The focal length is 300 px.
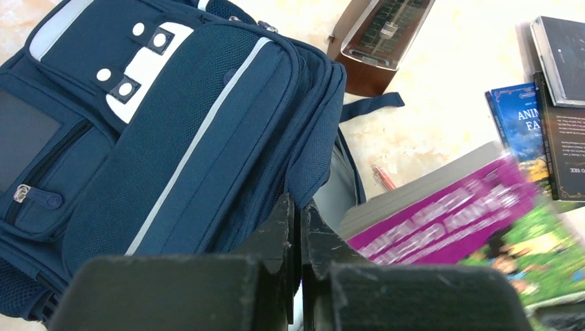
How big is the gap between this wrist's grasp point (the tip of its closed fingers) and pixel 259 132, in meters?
0.05

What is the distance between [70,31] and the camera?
0.29 metres

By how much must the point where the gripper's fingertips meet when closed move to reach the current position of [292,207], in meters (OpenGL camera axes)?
(-0.002, 0.002, 0.025)

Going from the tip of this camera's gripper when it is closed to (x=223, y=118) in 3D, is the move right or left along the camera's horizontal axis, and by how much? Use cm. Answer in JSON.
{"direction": "left", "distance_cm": 4.4}

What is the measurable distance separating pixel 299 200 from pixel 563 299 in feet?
0.54

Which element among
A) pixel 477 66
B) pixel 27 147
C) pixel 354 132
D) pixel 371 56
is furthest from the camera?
pixel 477 66

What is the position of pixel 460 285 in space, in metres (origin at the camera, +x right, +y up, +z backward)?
(0.017, -0.013, -0.031)

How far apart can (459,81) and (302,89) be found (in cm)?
40.9

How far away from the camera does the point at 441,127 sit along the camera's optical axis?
44.9 cm

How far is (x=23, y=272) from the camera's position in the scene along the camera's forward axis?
0.882 ft

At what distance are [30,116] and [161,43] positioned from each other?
5.48 inches

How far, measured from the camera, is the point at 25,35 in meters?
0.37

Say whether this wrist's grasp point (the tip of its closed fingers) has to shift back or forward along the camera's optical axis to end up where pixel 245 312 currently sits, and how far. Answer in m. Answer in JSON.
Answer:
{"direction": "back", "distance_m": 0.119}

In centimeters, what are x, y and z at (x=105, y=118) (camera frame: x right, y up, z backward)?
(-18.8, 4.6, -28.9)

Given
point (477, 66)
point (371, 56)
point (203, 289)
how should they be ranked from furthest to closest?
point (477, 66), point (371, 56), point (203, 289)

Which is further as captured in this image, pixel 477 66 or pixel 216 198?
pixel 477 66

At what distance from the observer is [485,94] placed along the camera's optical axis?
0.47m

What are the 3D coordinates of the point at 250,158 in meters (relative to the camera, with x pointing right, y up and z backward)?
(-0.026, 0.004, -0.163)

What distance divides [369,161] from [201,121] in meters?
0.28

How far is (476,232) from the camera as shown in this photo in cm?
16.4

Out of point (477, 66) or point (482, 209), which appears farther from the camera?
point (477, 66)

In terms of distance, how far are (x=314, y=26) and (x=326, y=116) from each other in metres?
0.34

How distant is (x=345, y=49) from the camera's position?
36.8 centimetres

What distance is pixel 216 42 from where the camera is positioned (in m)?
0.19

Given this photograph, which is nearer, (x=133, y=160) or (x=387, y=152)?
(x=133, y=160)

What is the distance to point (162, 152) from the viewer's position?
0.623ft

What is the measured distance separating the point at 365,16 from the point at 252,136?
9.25 inches
